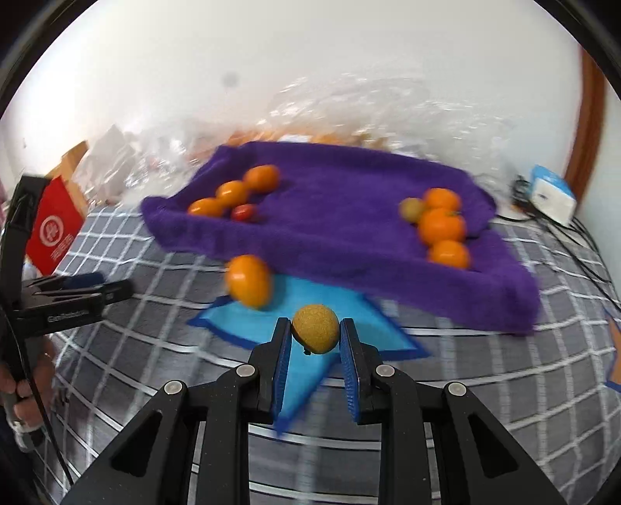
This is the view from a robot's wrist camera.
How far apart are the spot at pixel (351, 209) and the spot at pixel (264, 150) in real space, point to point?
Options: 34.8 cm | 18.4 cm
18.4 cm
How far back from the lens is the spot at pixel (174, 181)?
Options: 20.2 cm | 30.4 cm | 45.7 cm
30.4 cm
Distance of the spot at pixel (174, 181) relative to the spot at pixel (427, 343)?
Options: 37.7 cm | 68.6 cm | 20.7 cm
37.7 cm
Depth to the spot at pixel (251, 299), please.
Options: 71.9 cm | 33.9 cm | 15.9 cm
15.9 cm
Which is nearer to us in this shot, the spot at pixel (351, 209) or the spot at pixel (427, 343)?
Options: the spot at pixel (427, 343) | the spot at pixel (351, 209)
the spot at pixel (427, 343)
